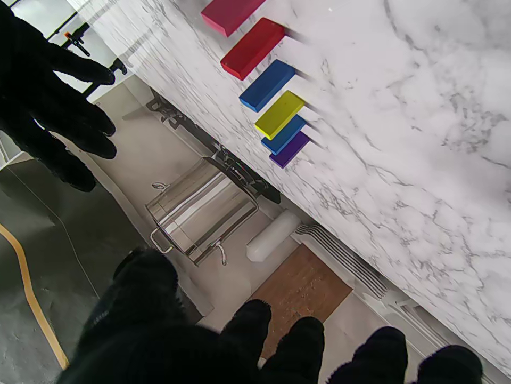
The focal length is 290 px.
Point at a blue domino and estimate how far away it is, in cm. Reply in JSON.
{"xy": [273, 79], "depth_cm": 22.6}
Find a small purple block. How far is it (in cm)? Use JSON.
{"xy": [282, 159], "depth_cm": 30.4}
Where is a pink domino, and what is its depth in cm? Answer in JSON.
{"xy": [228, 19], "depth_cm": 15.3}
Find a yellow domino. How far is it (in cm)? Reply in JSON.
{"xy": [287, 105], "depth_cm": 25.7}
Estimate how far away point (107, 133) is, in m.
0.277
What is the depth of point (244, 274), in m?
0.742
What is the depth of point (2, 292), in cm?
82.2
